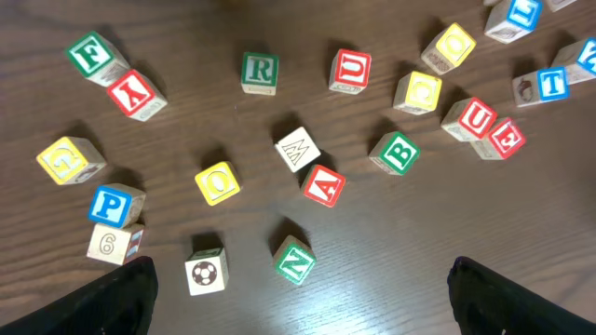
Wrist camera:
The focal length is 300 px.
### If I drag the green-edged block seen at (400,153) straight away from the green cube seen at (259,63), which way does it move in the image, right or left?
right

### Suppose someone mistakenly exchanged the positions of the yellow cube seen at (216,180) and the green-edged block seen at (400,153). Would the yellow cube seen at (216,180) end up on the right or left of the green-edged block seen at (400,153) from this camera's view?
right

